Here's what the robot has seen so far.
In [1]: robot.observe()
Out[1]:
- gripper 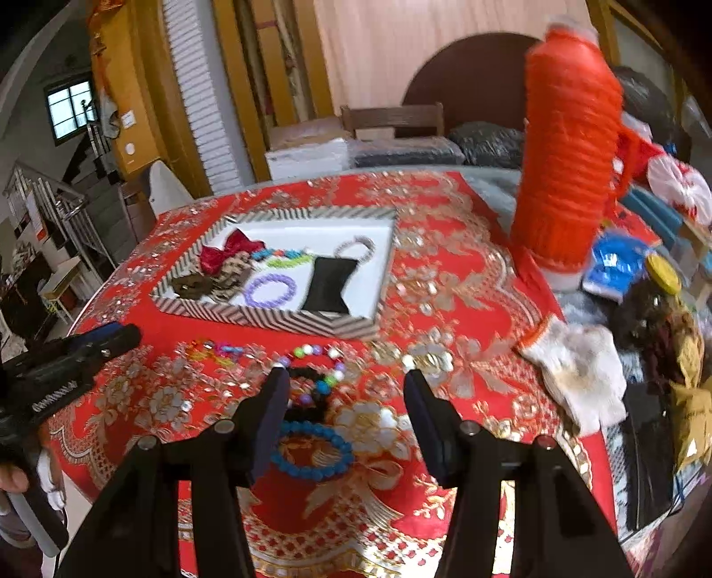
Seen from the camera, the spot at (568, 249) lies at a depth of 238 millimetres.
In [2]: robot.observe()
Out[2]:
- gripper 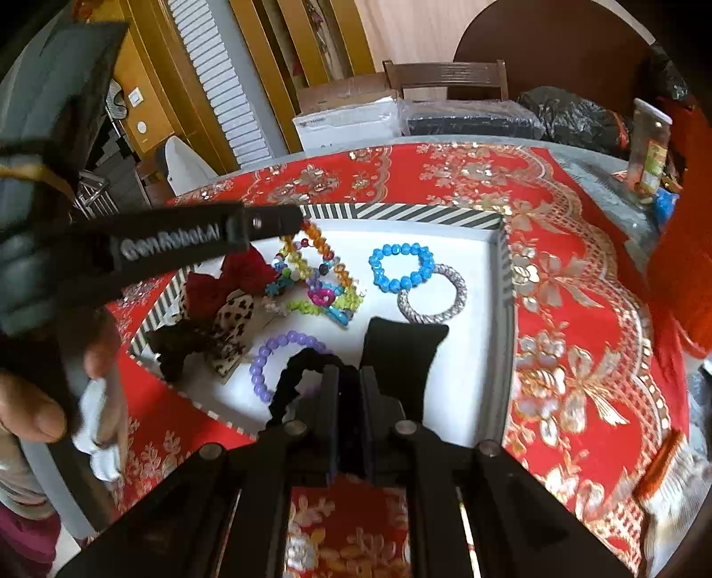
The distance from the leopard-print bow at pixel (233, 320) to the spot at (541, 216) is 341 millimetres.
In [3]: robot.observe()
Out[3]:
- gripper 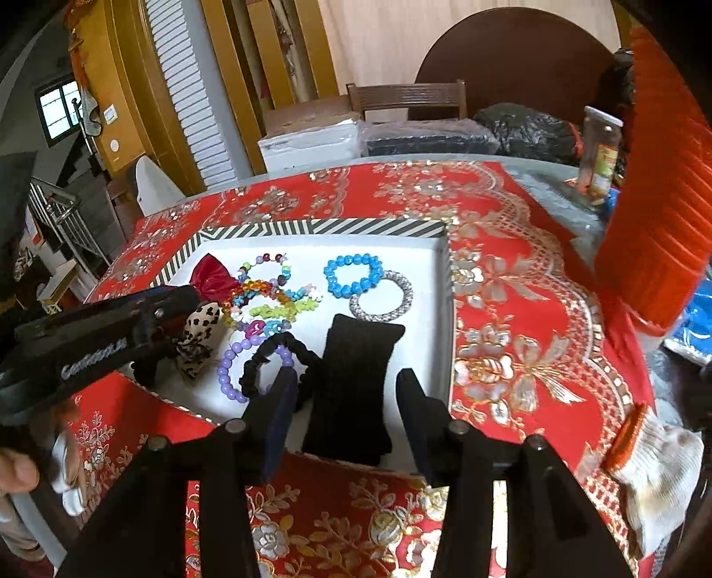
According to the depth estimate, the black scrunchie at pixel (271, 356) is 221 millimetres from the camera.
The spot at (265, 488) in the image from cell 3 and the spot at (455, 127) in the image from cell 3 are 777 millimetres apart.
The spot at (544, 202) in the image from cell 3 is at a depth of 335 millimetres.
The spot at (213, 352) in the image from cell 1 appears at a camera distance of 286 millimetres.
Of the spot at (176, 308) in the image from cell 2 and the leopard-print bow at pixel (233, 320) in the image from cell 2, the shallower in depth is the leopard-print bow at pixel (233, 320) in the image from cell 2.
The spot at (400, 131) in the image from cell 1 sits 1048 millimetres from the camera.
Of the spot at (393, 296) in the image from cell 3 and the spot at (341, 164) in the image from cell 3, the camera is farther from the spot at (341, 164) in the image from cell 3.
